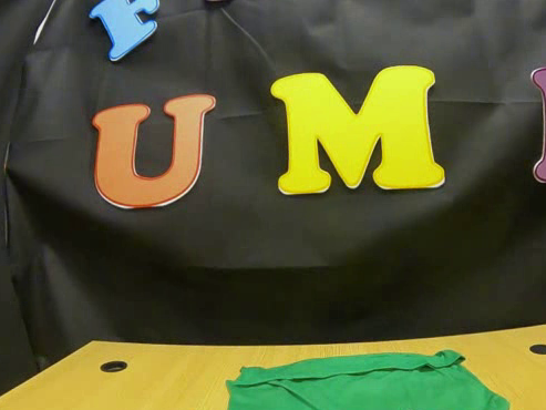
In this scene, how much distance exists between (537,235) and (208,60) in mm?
843

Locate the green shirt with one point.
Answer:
(361, 398)

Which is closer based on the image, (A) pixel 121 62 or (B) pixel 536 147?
(B) pixel 536 147

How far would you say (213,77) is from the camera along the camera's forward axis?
29.34 inches

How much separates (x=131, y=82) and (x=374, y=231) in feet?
2.237

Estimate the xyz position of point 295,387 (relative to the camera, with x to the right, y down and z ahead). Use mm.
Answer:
(29, 308, 465)

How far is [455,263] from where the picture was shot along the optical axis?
636 millimetres

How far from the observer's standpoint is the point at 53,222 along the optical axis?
769 millimetres

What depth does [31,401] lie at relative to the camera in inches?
15.37

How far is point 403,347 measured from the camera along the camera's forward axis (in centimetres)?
60.5

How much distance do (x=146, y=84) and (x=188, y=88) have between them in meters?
0.113

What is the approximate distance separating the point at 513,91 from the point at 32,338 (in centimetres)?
134.8

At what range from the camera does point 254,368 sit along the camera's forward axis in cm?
55.3

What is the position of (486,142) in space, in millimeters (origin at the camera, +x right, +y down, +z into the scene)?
(414, -160, 607)

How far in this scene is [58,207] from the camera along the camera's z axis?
75.7 centimetres

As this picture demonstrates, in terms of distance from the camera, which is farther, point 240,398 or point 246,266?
point 246,266

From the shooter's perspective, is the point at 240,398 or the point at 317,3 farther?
the point at 317,3

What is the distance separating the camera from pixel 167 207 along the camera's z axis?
2.372 ft
